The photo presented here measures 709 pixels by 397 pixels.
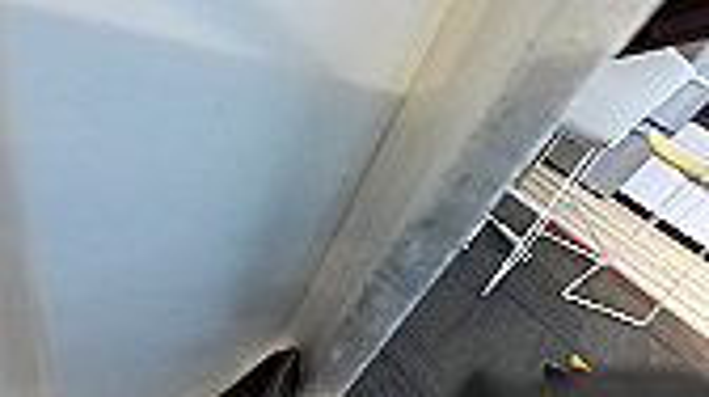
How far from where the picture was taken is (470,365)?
1.387 metres

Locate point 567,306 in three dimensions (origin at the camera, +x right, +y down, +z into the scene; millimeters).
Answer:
(1094, 488, 1889)

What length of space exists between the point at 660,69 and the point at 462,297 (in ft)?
3.465

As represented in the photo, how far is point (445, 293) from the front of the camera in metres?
1.627

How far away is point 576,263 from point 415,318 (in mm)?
1356

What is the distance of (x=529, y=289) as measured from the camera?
73.79 inches

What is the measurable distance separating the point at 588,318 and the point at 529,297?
1.147 feet

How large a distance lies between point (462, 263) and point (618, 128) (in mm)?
849

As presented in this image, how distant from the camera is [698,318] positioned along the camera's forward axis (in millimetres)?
2274

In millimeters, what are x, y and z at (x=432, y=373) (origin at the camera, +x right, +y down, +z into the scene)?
(286, 567, 1299)

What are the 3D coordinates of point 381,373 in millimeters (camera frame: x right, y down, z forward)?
(106, 536, 1228)

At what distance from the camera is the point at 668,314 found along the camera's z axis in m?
2.214

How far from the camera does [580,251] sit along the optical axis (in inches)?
93.23

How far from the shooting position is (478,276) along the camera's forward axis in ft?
5.902

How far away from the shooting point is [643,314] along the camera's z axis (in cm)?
209.6

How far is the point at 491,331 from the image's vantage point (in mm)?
1558
